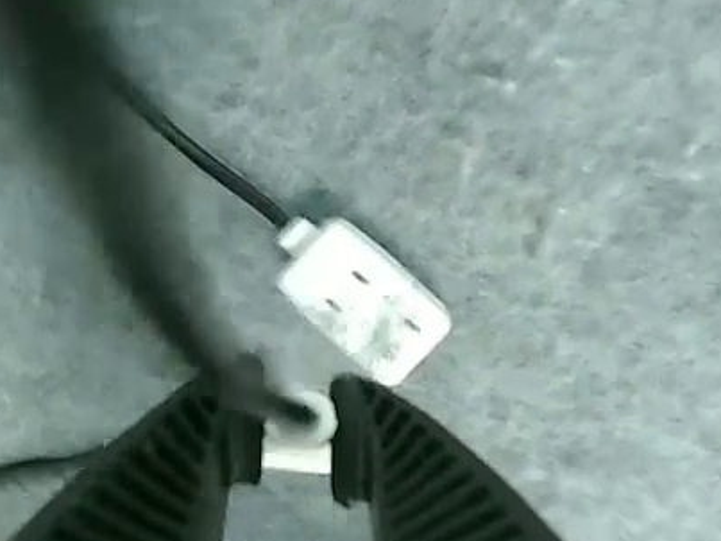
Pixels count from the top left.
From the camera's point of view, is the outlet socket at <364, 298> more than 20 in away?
no

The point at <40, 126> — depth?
~10.2 in

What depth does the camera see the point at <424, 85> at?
~9.9 in

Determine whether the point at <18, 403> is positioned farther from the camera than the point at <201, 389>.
yes

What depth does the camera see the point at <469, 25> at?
~9.8 in

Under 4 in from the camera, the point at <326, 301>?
no

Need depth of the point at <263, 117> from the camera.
~10.1 in

